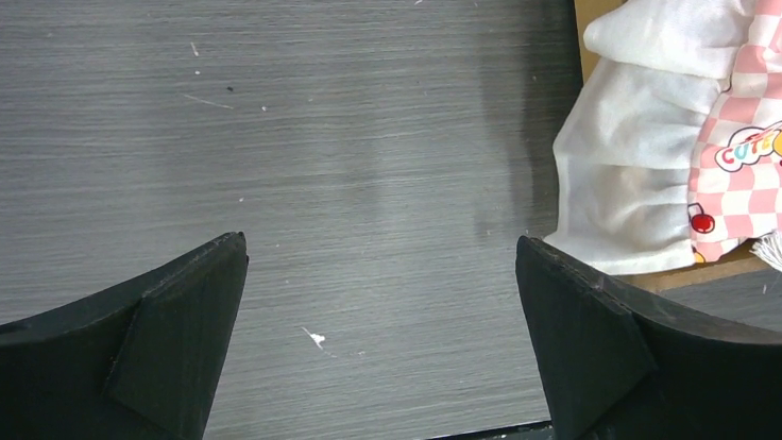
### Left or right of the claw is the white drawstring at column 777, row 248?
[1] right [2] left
[1]

